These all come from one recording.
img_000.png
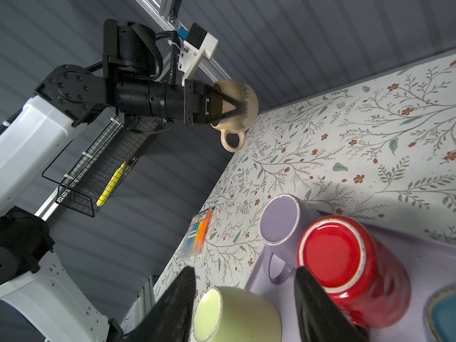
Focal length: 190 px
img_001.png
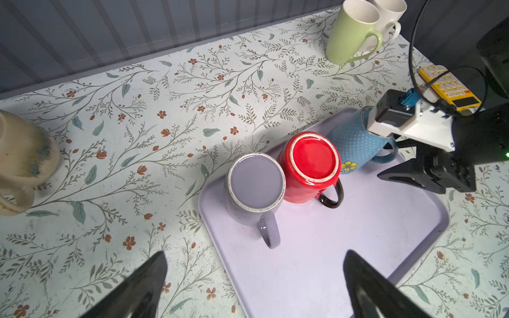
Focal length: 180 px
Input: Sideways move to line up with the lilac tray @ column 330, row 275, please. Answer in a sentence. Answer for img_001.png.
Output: Relative to the jaws, the side-to-side position of the lilac tray @ column 330, row 275 is 0.116 m to the right.
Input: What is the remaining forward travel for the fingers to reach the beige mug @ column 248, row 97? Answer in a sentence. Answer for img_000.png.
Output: Along the tool axis, the beige mug @ column 248, row 97 sits beyond the tool tip by 0.320 m.
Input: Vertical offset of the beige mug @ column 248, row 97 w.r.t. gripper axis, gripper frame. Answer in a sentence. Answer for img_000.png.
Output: In the gripper's frame, the beige mug @ column 248, row 97 sits relative to its pointing line, up or down, at 0.034 m up.
